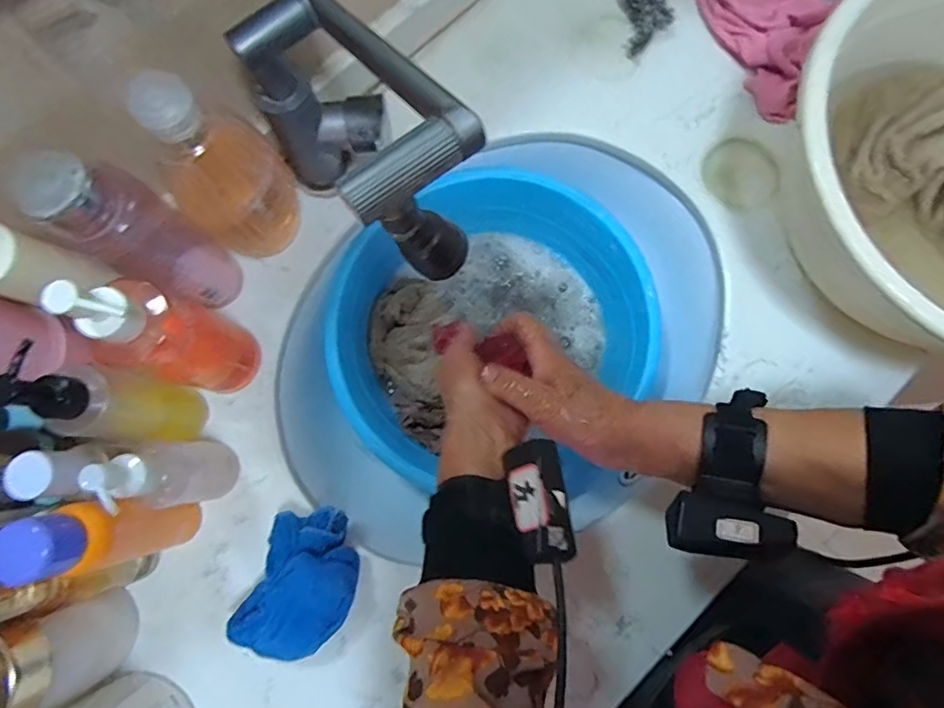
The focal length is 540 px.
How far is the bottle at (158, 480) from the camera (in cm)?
38.8
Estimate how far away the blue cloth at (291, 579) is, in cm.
41.7
